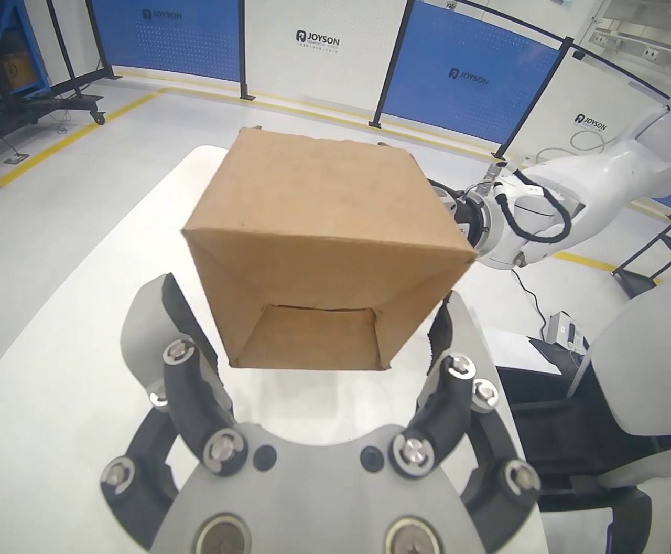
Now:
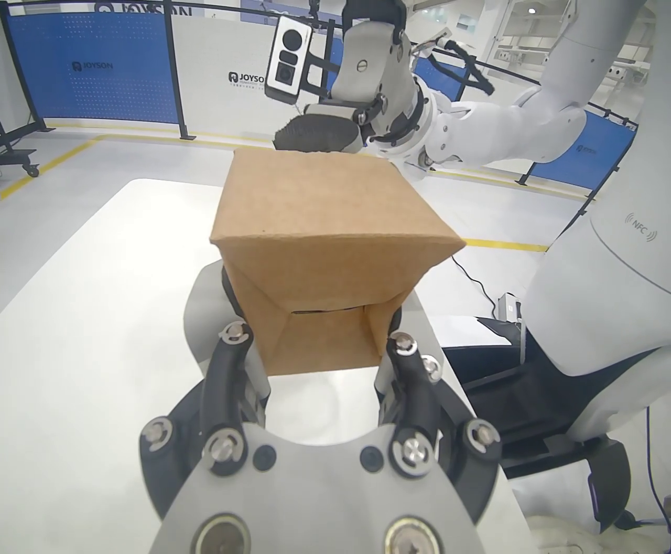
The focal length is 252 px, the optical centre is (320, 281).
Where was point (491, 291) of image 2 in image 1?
[545, 306]
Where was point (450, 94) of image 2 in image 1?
[537, 76]
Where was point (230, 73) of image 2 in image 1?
[299, 31]
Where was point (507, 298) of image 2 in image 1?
[560, 318]
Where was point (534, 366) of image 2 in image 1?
[582, 403]
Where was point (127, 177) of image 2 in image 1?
[186, 134]
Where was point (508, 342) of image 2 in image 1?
[558, 371]
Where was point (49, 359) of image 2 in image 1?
[113, 329]
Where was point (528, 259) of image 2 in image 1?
[592, 278]
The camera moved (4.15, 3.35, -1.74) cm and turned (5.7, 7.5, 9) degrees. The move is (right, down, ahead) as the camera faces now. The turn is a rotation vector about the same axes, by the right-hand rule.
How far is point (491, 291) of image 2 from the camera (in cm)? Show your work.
Same point in image 1: (545, 306)
Lens distortion: too large to triangulate
Depth: about 149.2 cm
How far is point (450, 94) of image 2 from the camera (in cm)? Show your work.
Same point in image 1: (537, 76)
Lens distortion: too large to triangulate
Depth: about 256.0 cm
